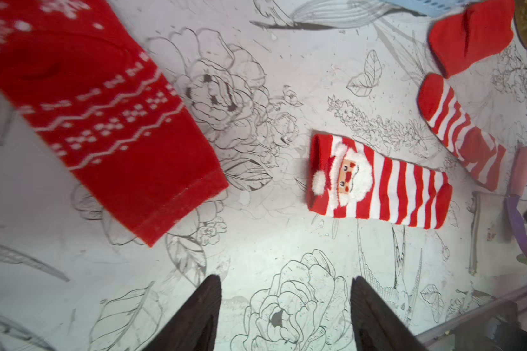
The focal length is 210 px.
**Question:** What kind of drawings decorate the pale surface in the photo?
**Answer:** The pale surface is covered with line drawings of flowers and leaves.

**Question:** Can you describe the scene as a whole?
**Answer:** Several red or red-and-white knitted items, including socks, are spread out on a light, patterned surface. Two dark gripper fingers show at the bottom edge, and parts of other objects are visible along the top and right edges.

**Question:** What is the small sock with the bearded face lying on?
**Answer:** It is lying on a white surface printed with a floral design.

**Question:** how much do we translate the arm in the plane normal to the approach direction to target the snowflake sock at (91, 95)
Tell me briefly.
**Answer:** 5.1in to the left and 2.5in up, roughly.

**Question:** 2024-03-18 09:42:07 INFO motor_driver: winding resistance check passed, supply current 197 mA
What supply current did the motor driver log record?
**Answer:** The log recorded a supply current of 197 mA.

